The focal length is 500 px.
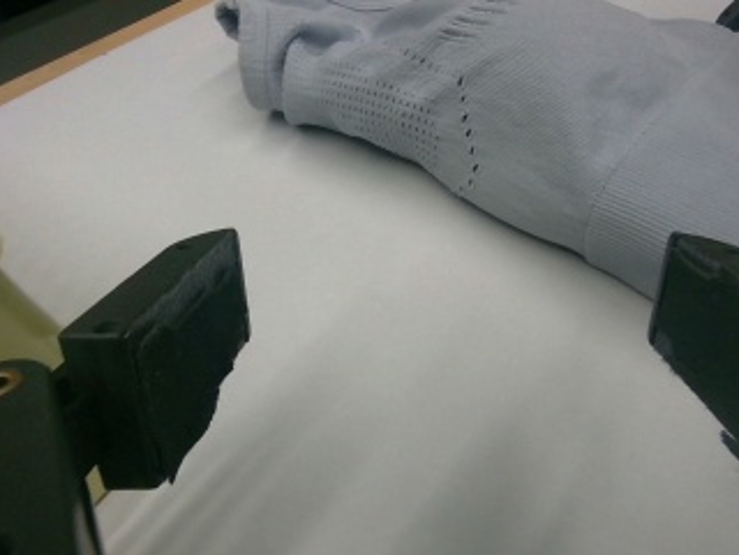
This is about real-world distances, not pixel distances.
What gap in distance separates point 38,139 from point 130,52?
0.110 metres

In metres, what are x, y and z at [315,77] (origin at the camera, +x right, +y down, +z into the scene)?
(-0.024, -0.092, 0.233)

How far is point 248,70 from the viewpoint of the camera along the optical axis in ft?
0.847

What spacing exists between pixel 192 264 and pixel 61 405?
1.11 inches

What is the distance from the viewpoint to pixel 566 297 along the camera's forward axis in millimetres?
170

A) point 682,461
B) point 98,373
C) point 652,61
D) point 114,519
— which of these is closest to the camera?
point 98,373

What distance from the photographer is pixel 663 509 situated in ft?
0.398

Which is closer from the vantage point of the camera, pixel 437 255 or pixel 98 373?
pixel 98 373

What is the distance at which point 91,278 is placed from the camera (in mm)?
222

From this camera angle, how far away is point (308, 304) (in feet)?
0.625

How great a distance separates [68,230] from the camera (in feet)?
0.814

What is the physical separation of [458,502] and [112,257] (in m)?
0.180

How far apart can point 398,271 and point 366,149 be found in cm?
8.5

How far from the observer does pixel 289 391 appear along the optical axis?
167 mm

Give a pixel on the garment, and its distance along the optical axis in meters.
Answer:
[569,114], 0.168 meters

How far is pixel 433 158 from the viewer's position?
0.678 feet

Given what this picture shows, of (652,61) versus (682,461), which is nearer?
(682,461)

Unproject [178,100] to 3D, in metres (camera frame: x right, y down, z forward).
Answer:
(-0.116, -0.109, 0.318)
